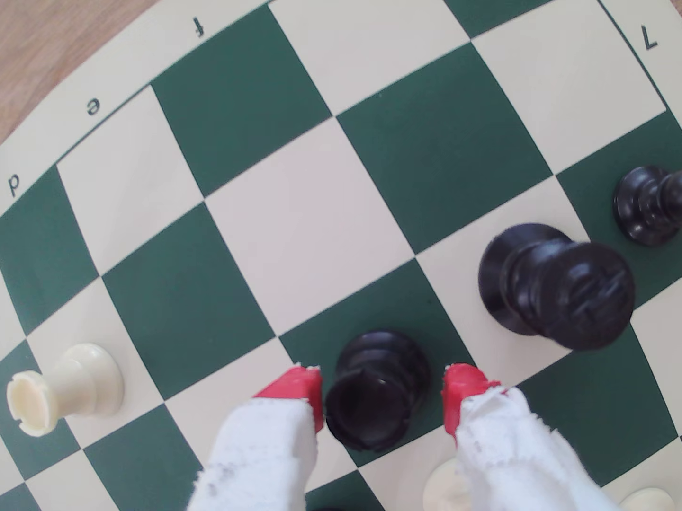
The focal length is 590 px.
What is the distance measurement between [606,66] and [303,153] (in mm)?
77

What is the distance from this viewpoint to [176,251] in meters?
0.140

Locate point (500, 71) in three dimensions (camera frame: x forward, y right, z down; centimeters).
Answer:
(12.7, 3.7, -4.4)

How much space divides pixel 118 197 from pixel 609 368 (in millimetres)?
131

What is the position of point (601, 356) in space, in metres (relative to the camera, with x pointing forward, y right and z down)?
(0.125, 0.061, 0.024)

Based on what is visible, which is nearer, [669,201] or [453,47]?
[669,201]

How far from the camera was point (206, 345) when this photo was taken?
0.139m

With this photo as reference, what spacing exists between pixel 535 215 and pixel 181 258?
0.085 metres

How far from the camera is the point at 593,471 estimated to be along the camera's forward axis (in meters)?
0.125

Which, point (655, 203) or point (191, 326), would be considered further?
point (191, 326)

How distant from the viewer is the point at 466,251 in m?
0.129

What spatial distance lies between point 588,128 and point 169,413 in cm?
12.6

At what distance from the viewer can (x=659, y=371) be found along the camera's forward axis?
0.122 m

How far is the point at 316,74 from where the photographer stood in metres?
0.134

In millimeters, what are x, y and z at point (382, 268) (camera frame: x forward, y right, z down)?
(132, 9, 3)

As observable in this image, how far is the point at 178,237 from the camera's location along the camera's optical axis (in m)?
0.140

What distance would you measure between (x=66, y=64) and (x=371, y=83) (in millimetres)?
95

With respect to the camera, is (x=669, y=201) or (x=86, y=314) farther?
(x=86, y=314)

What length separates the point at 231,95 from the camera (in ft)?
0.451

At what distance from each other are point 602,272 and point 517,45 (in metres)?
0.076

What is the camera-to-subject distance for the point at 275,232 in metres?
0.136
